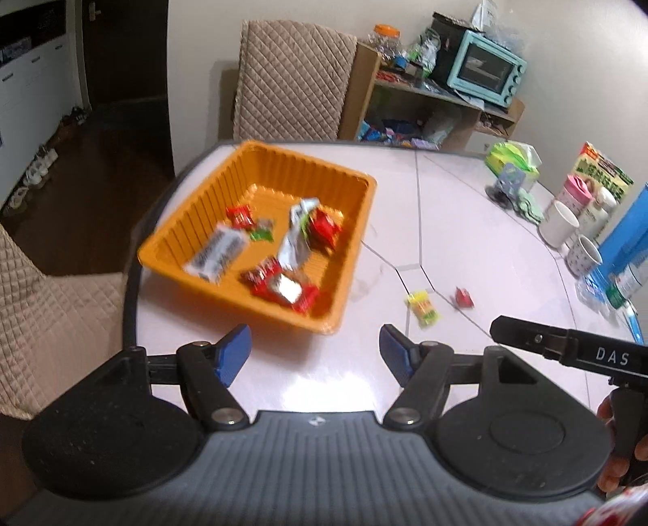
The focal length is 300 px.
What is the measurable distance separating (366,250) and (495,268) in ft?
0.806

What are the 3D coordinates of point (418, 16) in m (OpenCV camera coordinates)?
(0.485, -1.130, 1.029)

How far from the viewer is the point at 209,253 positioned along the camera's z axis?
0.346 metres

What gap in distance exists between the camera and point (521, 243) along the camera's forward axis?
0.537 m

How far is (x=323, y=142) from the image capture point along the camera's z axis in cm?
62.8

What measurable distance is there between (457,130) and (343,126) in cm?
58.7

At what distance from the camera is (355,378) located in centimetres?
30.6

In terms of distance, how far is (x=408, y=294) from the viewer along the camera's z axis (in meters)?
0.395

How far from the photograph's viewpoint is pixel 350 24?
1.034 m

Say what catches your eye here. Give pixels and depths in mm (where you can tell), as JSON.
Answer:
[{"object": "mint toaster oven", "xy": [486, 73], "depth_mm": 1077}, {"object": "quilted chair", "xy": [292, 81], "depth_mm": 1010}, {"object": "green tissue pack", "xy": [514, 159]}, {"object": "orange tray", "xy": [190, 227], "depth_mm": 345}, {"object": "small red packet", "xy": [463, 297], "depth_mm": 385}, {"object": "yellow-green packet", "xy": [422, 309], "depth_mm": 365}]

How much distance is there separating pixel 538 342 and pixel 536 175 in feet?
2.471

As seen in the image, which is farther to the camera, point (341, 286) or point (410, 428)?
point (341, 286)

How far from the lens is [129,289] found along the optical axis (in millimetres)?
318

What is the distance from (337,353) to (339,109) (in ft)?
3.544

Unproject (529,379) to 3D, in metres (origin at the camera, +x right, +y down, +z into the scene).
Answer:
(0.061, 0.036, 0.065)

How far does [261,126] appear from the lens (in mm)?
1110

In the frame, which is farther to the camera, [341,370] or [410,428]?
[341,370]

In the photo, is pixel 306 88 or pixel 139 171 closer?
pixel 306 88
